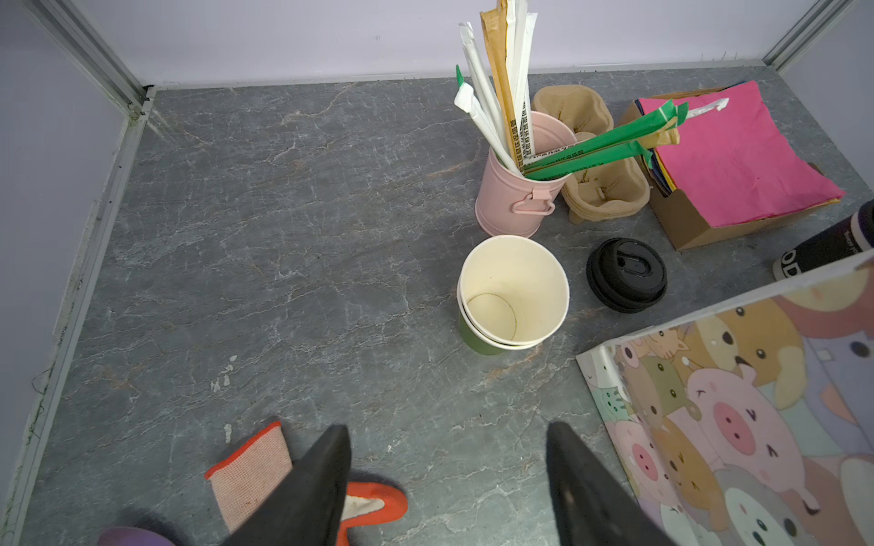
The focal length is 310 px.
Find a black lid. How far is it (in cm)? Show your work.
Position in the image: (627, 274)
Edges: (593, 292), (660, 256)
Size in the image = √((660 - 593)² + (292 - 256)²) = 76 px
Actual size ≈ 8.9 cm
Distance = focal length · actual size / size in the image = 310 · 8.9 / 76 = 36.3 cm
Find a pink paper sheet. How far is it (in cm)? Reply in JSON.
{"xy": [738, 160], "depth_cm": 42.4}
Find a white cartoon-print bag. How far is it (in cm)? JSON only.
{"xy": [738, 411], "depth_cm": 18.8}
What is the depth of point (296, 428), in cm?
31.0
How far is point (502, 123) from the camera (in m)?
0.30
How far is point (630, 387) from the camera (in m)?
0.28
